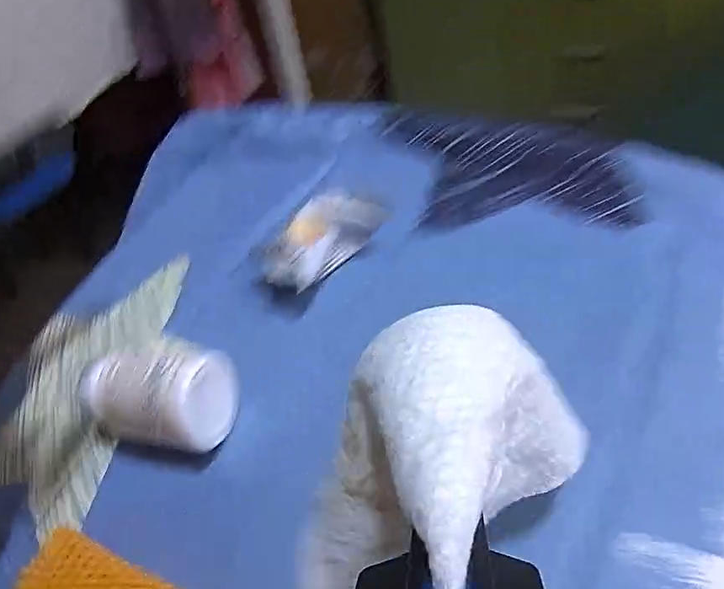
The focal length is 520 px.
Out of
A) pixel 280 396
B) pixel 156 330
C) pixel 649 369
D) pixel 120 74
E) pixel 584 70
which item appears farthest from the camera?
pixel 584 70

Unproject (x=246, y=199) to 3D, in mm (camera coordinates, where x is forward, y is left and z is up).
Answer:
(406, 93, 78)

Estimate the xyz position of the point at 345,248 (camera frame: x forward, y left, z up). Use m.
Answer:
(0.321, 0.010, 0.028)

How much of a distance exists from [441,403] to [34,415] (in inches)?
12.01

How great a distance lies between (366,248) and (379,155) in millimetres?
105

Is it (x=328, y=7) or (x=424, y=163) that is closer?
(x=424, y=163)

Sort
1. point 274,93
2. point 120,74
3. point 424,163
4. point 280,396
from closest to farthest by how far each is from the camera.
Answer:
point 280,396, point 424,163, point 120,74, point 274,93

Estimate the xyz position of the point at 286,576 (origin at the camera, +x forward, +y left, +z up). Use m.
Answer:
(0.191, 0.035, -0.115)

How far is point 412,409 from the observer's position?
11.8 centimetres

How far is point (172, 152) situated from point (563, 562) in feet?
1.678

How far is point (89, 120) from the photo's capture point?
133.8 cm

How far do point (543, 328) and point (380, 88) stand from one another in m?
1.633

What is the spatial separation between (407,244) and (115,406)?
0.195 m

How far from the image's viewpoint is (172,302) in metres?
0.337

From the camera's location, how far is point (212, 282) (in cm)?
34.1

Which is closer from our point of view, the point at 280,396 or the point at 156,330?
the point at 280,396

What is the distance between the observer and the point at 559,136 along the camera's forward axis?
1.148 feet

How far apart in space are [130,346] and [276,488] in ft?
0.520

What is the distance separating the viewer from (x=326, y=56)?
1.349 m

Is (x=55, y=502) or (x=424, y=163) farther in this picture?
(x=424, y=163)

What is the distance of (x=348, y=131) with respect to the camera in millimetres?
421

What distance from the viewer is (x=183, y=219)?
0.413 m

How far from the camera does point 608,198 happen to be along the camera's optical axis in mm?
313
